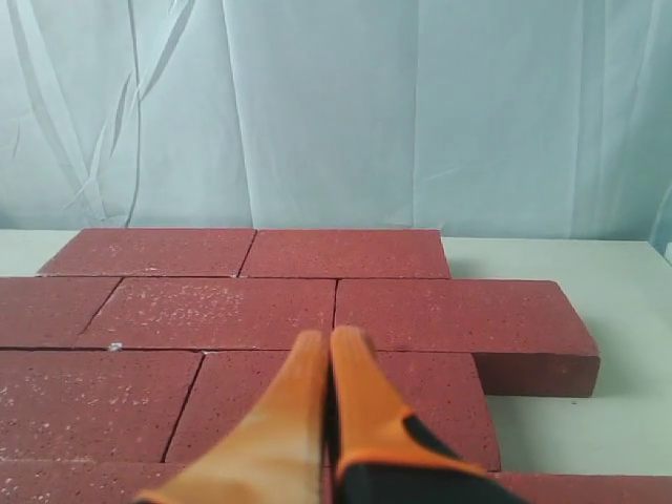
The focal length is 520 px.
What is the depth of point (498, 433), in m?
0.449
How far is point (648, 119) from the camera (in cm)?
67.8
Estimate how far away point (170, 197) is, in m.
0.804
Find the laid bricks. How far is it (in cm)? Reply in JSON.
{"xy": [210, 310], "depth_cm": 52.9}
